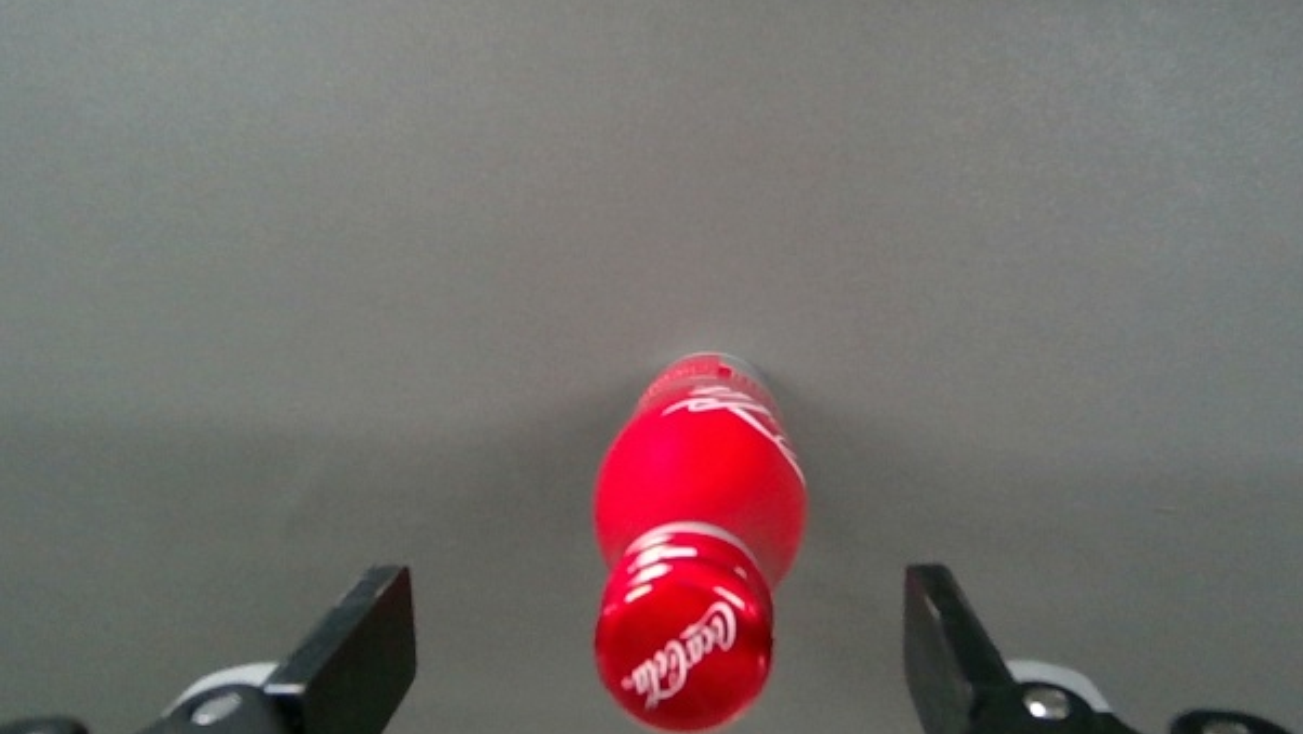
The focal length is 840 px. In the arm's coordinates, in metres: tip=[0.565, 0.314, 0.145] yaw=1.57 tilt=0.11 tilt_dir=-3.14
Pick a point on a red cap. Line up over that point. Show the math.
Red cap: pixel (685, 626)
Spot straight below the gripper: (650, 580)
Offset right in the picture ≈ 0.007 m
Offset up in the picture ≈ -0.003 m
Picture right, in the arm's axes = (cos(yaw), sin(yaw)) = (cos(1.57), sin(1.57)) = (0.001, 1.000)
Picture up, in the arm's axes = (-sin(yaw), cos(yaw)) = (-1.000, 0.001)
Move = offset right * picture right + offset up * picture up = 0.007 * (0.001, 1.000) + (-0.003) * (-1.000, 0.001) = (0.003, 0.007) m
Target = tip + move = (0.565, 0.314) + (0.003, 0.007) = (0.568, 0.321) m
Distance to move = sqrt(0.003^2 + 0.007^2) = 0.008 m
Already lined up (within 0.02 m)? 0.008 < 0.02, so yes
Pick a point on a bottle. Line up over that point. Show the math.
Bottle: pixel (700, 481)
Spot straight below the gripper: (650, 580)
Offset right in the picture ≈ 0.010 m
Offset up in the picture ≈ 0.013 m
Picture right, in the arm's axes = (cos(yaw), sin(yaw)) = (cos(1.57), sin(1.57)) = (0.001, 1.000)
Picture up, in the arm's axes = (-sin(yaw), cos(yaw)) = (-1.000, 0.001)
Move = offset right * picture right + offset up * picture up = 0.010 * (0.001, 1.000) + 0.013 * (-1.000, 0.001) = (-0.013, 0.010) m
Target = tip + move = (0.565, 0.314) + (-0.013, 0.010) = (0.552, 0.324) m
Distance to move = sqrt((-0.013)^2 + 0.010^2) = 0.016 m
Already lined up (within 0.02 m)? 0.016 < 0.02, so yes
